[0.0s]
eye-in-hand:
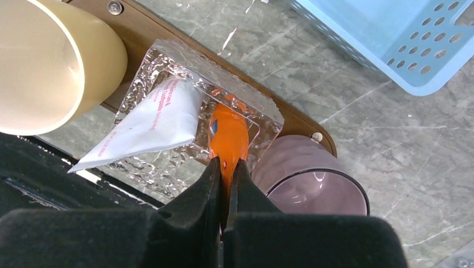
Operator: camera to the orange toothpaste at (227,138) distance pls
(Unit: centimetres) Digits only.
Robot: 14.8
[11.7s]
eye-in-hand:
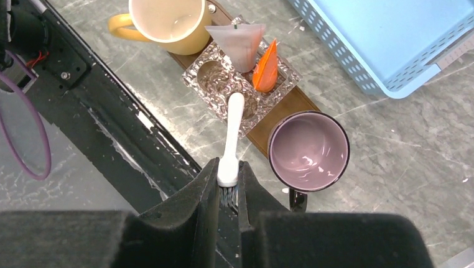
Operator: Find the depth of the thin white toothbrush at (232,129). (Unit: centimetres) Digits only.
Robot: 15.4
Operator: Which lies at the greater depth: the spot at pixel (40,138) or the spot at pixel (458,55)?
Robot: spot at pixel (40,138)
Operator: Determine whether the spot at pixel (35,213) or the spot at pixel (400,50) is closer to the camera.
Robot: spot at pixel (35,213)
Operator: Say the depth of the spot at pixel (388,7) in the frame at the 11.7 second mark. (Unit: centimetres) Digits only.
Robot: 38.0
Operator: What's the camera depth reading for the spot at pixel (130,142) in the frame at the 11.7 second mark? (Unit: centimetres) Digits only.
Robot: 42.7
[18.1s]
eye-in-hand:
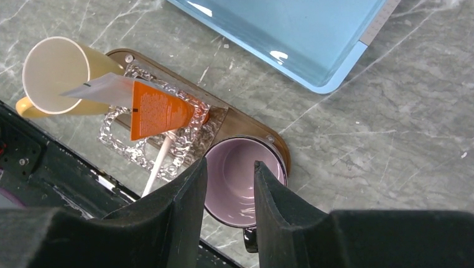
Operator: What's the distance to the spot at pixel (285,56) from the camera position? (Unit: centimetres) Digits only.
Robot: 35.4
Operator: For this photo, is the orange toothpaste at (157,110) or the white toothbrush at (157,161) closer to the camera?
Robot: orange toothpaste
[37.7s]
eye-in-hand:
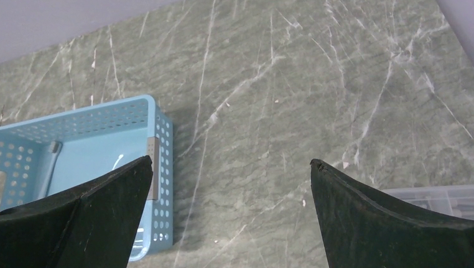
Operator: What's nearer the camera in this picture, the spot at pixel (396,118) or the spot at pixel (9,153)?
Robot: spot at pixel (396,118)
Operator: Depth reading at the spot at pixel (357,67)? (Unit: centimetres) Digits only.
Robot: 39.5
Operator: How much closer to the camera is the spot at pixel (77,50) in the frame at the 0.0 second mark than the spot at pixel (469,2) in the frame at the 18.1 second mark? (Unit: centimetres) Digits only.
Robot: 16.8
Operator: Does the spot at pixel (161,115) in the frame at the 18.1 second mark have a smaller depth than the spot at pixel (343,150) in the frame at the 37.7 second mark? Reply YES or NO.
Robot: YES
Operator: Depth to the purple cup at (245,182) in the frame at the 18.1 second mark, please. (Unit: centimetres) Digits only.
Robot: 34.6
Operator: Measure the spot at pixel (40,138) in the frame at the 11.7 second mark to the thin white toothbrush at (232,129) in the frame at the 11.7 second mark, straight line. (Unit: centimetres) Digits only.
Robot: 42.5
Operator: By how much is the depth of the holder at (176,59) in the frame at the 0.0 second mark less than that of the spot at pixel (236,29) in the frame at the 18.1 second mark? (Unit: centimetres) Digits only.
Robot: 19.6
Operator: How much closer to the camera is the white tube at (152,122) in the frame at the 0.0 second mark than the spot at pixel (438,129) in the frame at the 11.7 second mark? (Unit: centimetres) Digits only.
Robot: 26.7
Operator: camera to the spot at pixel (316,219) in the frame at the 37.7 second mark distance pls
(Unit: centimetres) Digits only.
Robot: 34.5
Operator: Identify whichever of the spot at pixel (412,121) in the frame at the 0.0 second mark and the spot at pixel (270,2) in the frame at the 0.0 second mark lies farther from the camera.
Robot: spot at pixel (412,121) in the frame at the 0.0 second mark
